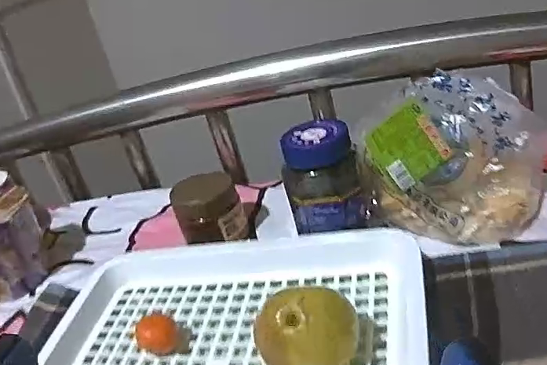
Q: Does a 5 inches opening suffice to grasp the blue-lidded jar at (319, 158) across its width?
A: Yes.
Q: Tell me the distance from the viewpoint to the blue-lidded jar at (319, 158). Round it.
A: The blue-lidded jar at (319, 158) lies at roughly 16 inches from the camera.
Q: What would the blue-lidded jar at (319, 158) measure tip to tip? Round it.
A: The longest side of the blue-lidded jar at (319, 158) is approximately 4 inches.
